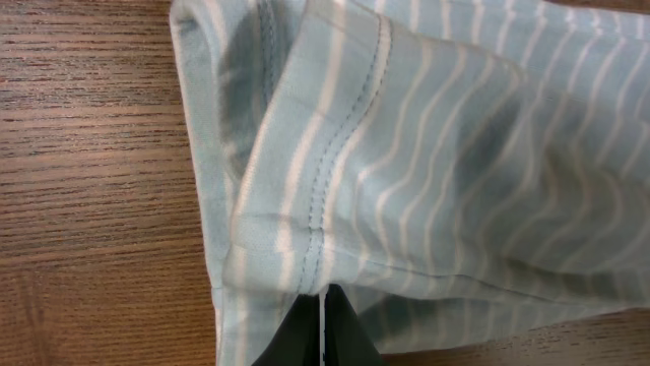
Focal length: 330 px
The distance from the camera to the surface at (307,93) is ninety-six millimetres.
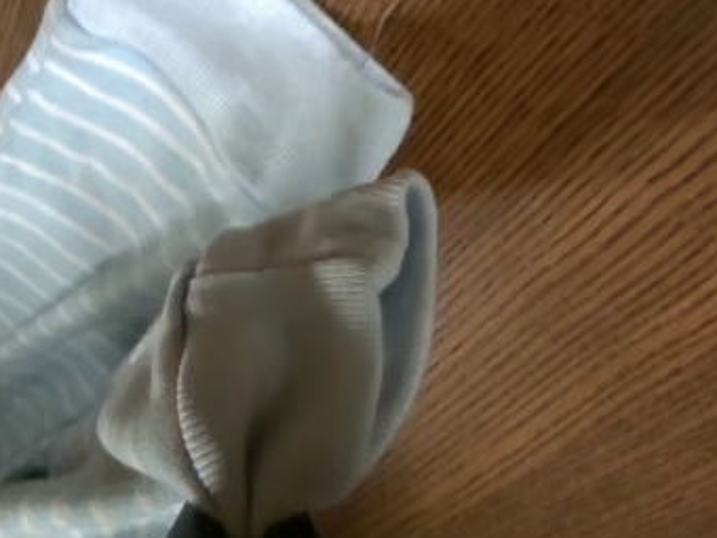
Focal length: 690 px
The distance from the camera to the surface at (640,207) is one hundred forty millimetres.
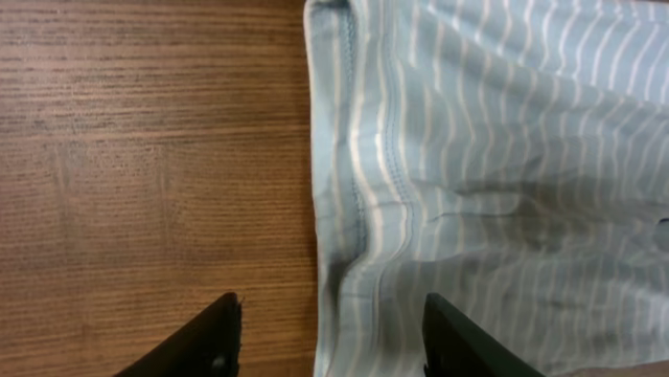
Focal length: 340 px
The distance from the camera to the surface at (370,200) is one hundred fifty millimetres.
